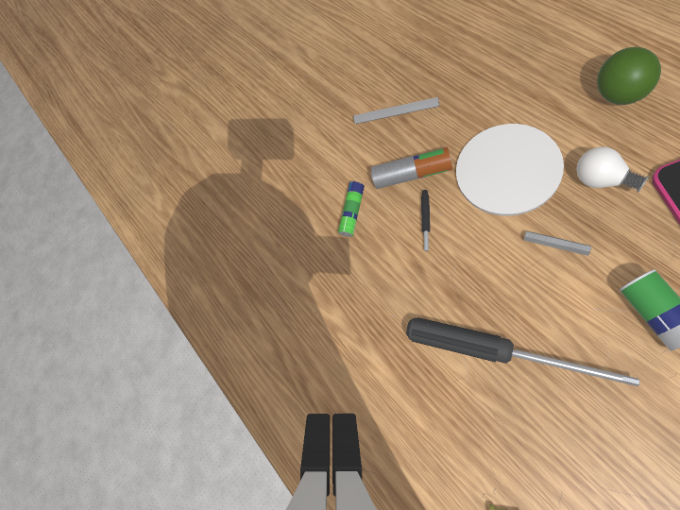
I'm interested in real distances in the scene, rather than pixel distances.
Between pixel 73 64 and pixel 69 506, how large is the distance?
1.381m

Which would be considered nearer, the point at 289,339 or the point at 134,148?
the point at 289,339

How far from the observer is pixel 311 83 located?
475 mm

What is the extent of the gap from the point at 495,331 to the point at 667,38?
29.1 cm

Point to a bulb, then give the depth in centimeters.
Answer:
(607, 170), 32.6 centimeters

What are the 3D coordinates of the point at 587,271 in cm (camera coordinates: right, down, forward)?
(19.0, 1.3, 33.5)

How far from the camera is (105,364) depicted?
1.494m

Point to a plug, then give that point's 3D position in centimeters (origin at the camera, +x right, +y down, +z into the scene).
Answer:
(425,217), at (7.4, -3.2, 38.1)

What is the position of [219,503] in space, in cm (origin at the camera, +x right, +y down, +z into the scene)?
(-33.9, 70.0, 123.0)

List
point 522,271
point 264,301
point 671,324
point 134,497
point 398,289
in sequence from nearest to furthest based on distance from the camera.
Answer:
1. point 671,324
2. point 522,271
3. point 398,289
4. point 264,301
5. point 134,497

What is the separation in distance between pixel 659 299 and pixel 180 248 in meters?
0.419

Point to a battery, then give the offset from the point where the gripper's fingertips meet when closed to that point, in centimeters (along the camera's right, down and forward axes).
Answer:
[350,209], offset (1.3, -9.4, 26.4)

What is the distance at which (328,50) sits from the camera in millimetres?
482

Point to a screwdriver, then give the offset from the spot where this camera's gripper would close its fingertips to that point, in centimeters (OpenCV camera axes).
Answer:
(491, 348), offset (11.4, 1.6, 18.8)

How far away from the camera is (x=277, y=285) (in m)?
0.413

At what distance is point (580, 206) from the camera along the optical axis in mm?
351

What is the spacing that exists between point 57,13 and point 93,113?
0.239 metres

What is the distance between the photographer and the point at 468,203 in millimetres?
380

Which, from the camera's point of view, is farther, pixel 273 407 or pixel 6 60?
pixel 6 60

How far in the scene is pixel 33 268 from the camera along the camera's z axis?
1.740 m

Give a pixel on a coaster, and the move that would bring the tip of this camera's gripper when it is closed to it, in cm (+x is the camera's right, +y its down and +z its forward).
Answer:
(509, 169), offset (14.8, -12.5, 24.0)

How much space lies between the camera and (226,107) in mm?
503
